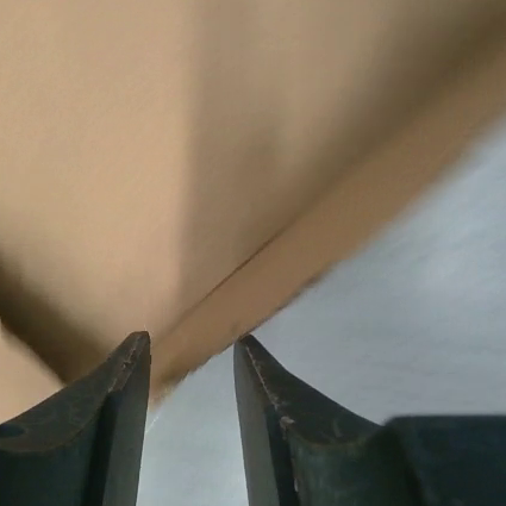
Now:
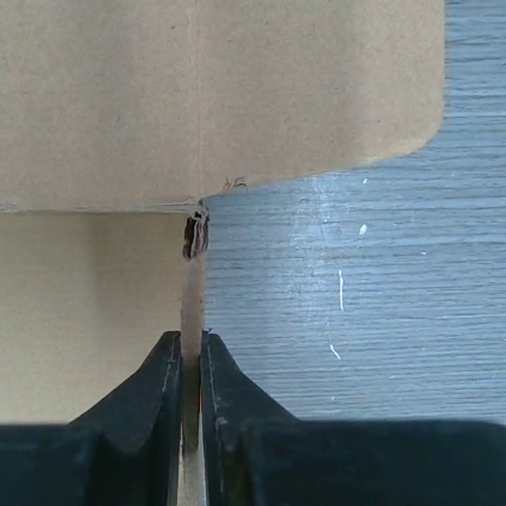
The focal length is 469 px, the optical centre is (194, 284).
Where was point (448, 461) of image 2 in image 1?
on the gripper
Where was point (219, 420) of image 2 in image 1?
on the gripper
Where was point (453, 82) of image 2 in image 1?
out of view
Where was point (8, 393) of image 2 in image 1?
[37, 183]
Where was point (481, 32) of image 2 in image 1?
out of view
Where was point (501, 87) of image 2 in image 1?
out of view
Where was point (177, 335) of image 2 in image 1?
on the gripper
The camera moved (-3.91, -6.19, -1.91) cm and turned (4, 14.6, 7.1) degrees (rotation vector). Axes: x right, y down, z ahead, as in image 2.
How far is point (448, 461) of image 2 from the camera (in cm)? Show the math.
Match in image 1: it moves with the camera, so can't triangulate
Depth by eye ≈ 3.2 cm
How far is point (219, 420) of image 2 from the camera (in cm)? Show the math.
Match in image 1: it moves with the camera, so can't triangulate
Depth by eye ≈ 8.0 cm
